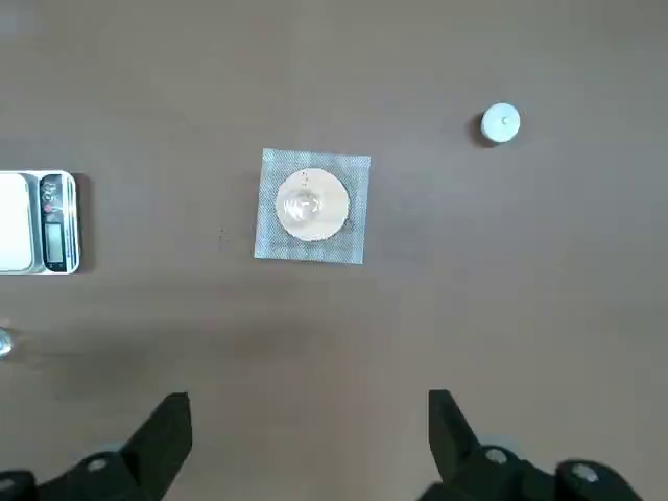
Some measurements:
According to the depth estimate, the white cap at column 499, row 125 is 547 millimeters from the camera.
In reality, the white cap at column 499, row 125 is 52 millimeters wide.
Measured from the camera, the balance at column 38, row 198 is 569 millimeters away.
